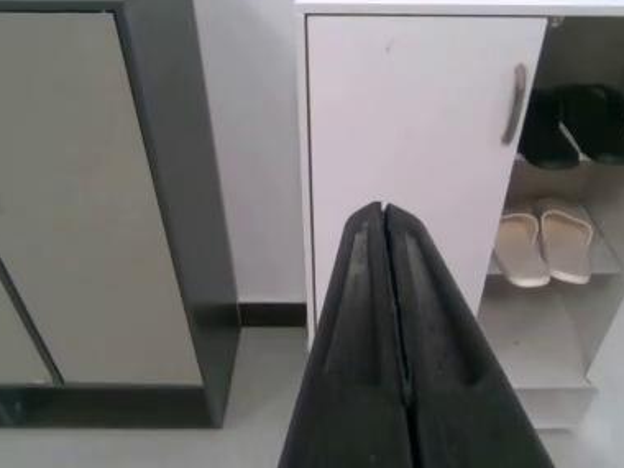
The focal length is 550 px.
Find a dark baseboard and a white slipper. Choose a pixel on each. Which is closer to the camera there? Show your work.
Dark baseboard: at (260, 312), depth: about 119.5 cm
White slipper: at (565, 220), depth: about 90.6 cm
Depths: 90.6 < 119.5
Closer: white slipper
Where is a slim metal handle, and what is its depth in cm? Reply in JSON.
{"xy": [523, 68], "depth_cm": 56.9}
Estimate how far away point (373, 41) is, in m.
0.551
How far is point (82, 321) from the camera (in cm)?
83.0
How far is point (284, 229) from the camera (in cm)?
106.3
